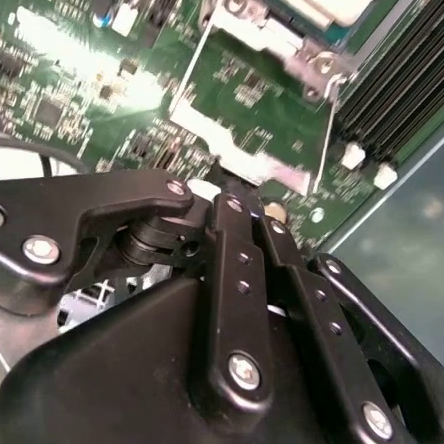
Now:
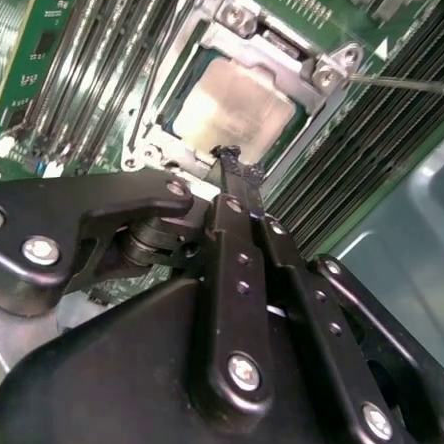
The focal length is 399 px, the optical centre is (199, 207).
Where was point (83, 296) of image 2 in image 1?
hidden
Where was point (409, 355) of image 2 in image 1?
on the gripper
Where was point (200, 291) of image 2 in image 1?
on the gripper
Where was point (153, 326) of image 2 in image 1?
on the gripper
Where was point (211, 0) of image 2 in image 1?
out of view
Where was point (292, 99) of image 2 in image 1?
out of view
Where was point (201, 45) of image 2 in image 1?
out of view
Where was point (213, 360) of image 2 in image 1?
on the gripper
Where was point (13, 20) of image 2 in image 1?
out of view
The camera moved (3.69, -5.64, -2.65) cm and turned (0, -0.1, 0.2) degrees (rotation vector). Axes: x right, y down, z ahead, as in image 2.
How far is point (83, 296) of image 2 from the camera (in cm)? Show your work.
Match in image 1: hidden, so can't triangulate
Depth ≈ 26.2 cm
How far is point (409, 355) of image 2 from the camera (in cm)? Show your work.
Match in image 1: it moves with the camera, so can't triangulate
Depth ≈ 9.5 cm
